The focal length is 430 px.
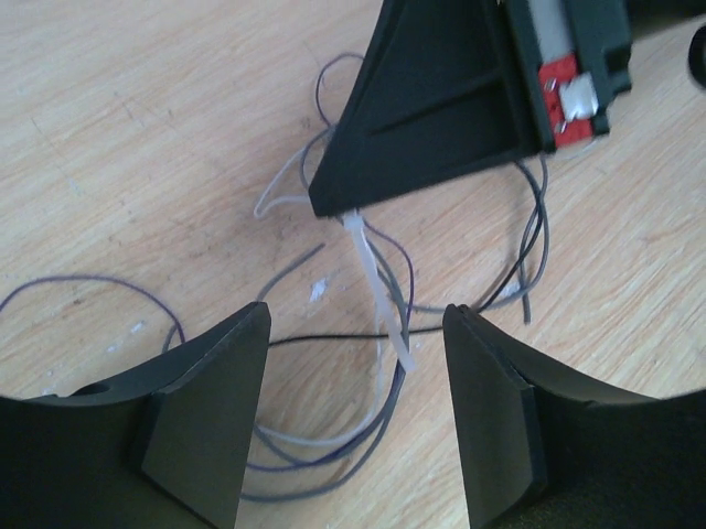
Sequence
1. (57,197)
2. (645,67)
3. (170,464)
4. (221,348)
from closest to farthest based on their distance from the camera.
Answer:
1. (170,464)
2. (221,348)
3. (57,197)
4. (645,67)

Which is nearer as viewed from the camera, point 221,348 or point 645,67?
point 221,348

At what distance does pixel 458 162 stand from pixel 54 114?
0.323 m

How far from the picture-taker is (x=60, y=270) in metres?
0.261

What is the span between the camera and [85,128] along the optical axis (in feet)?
1.018

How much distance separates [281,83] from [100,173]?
0.146m

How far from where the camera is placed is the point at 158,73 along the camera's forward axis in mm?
335

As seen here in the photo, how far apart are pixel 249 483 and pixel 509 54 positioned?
21.2cm

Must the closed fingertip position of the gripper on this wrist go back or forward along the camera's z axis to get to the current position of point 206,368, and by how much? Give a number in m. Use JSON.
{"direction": "back", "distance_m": 0.061}

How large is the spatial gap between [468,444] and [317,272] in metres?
0.163

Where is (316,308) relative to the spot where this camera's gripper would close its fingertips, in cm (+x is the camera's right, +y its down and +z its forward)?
(-1.5, 0.7, 10.2)

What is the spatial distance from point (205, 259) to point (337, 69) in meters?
0.184

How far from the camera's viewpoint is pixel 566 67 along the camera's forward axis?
0.099m

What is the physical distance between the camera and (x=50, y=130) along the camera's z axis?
12.18 inches

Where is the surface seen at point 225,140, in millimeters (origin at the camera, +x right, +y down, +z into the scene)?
(-91, -89, 306)

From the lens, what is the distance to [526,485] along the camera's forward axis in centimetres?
7.4

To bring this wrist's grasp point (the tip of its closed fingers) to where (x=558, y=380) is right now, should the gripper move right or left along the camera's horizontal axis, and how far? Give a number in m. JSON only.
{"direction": "right", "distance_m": 0.044}

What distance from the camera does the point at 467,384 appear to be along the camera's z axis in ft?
0.377

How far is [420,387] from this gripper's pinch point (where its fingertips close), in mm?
105

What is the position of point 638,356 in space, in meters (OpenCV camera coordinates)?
(0.159, 0.051, 0.239)

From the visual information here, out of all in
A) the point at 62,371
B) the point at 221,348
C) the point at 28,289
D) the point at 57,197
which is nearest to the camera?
the point at 221,348

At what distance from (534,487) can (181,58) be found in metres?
0.378

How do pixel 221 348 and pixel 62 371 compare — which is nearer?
pixel 221 348

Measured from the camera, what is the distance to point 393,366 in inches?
9.34

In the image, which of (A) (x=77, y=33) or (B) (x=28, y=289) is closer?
(B) (x=28, y=289)

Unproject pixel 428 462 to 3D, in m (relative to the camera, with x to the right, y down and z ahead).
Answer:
(0.038, 0.099, 0.216)

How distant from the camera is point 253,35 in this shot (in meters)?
0.355
